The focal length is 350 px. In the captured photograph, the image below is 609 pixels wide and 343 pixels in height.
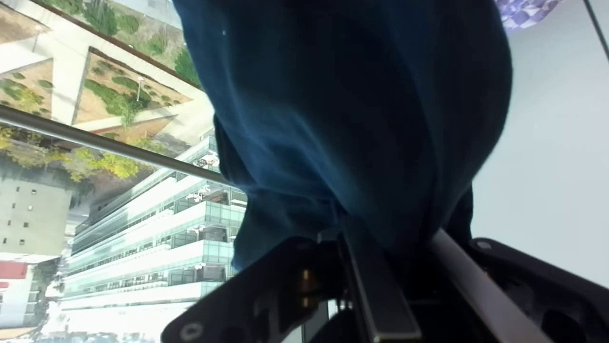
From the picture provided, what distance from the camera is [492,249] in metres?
0.119

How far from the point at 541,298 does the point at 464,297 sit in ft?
0.111

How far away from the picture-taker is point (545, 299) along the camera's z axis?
10.3cm

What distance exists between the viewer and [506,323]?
0.251 feet

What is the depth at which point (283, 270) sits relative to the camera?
104 millimetres

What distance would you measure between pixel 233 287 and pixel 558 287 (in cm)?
9.2

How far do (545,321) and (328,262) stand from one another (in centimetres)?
6.6

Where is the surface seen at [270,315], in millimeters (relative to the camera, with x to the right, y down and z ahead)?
(-10, 39, 97)

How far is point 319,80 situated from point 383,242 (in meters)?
0.058

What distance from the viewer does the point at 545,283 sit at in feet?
0.337

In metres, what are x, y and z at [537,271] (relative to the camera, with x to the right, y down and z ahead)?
(0.071, 0.030, 0.108)

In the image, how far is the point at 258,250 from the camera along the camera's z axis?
0.166m

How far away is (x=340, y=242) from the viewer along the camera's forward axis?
121 millimetres

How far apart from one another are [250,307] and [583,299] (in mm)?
90

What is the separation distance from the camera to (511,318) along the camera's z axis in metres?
0.079

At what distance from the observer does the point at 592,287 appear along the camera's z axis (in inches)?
3.96

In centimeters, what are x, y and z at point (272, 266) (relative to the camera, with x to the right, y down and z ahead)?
(-1.0, 2.8, 10.6)
